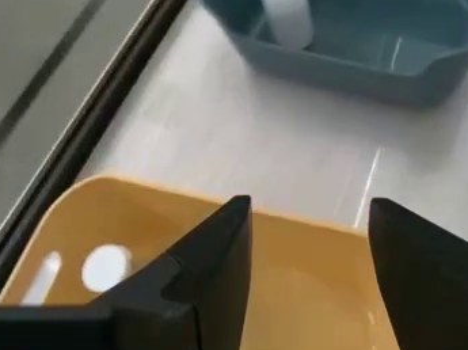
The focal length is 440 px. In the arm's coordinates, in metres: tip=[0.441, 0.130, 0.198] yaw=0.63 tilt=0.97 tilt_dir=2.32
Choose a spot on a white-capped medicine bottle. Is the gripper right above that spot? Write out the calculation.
White-capped medicine bottle: at (106, 266)
Spot straight below the gripper: (347, 348)
Error right in the picture ~ -0.128 m
Error up in the picture ~ 0.035 m
Picture right, in the arm's axes = (cos(yaw), sin(yaw)) = (cos(0.63), sin(0.63)) = (0.808, 0.589)
Picture up, in the arm's axes = (-sin(yaw), cos(yaw)) = (-0.589, 0.808)
Move = error right * picture right + error up * picture up = -0.128 * (0.808, 0.589) + 0.035 * (-0.589, 0.808) = (-0.124, -0.047) m
Goal = tip + move = (0.441, 0.130) + (-0.124, -0.047) = (0.317, 0.083) m
Length of the move = sqrt((-0.124)**2 + (-0.047)**2) = 0.133 m
Lined up (within 0.02 m)? 0.133 >= 0.02, so no
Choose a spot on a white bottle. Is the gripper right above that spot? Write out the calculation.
White bottle: at (285, 7)
Spot straight below the gripper: (347, 348)
Error right in the picture ~ -0.022 m
Error up in the picture ~ 0.226 m
Picture right, in the arm's axes = (cos(yaw), sin(yaw)) = (cos(0.63), sin(0.63)) = (0.808, 0.589)
Picture up, in the arm's axes = (-sin(yaw), cos(yaw)) = (-0.589, 0.808)
Move = error right * picture right + error up * picture up = -0.022 * (0.808, 0.589) + 0.226 * (-0.589, 0.808) = (-0.151, 0.170) m
Goal = tip + move = (0.441, 0.130) + (-0.151, 0.170) = (0.290, 0.300) m
Length of the move = sqrt((-0.151)**2 + 0.170**2) = 0.227 m
Lined up (within 0.02 m)? 0.227 >= 0.02, so no
